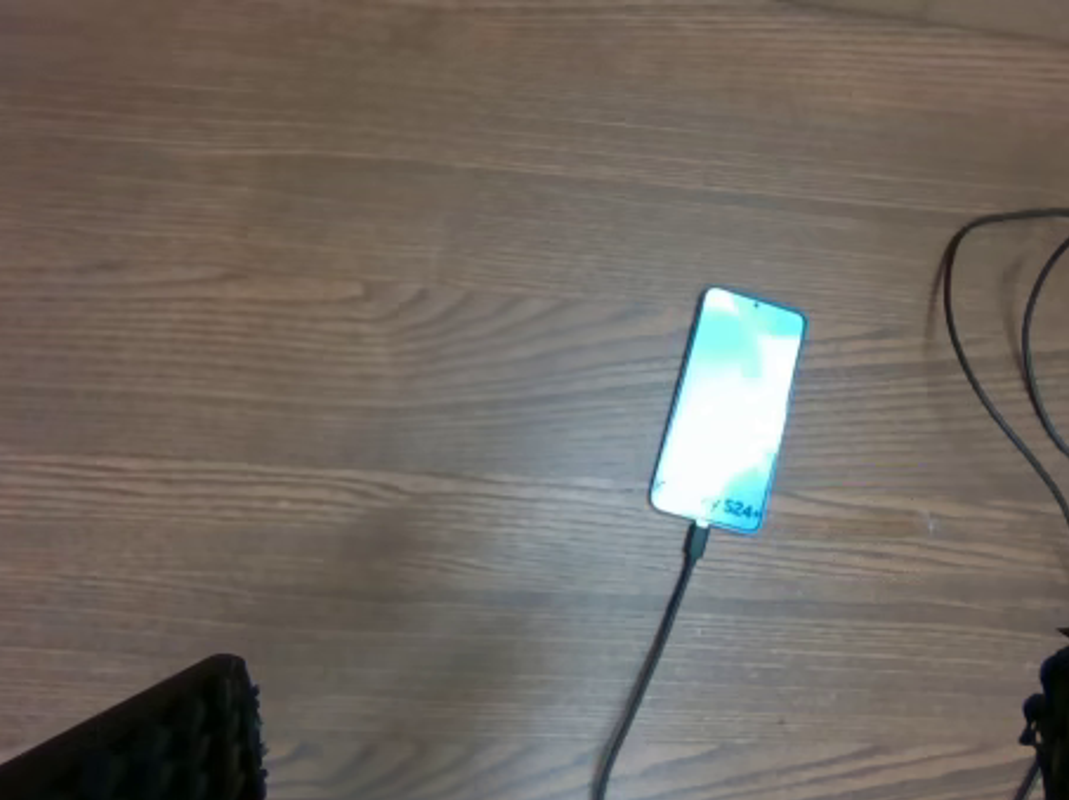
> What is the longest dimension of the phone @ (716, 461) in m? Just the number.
0.155
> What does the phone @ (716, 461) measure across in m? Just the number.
0.077
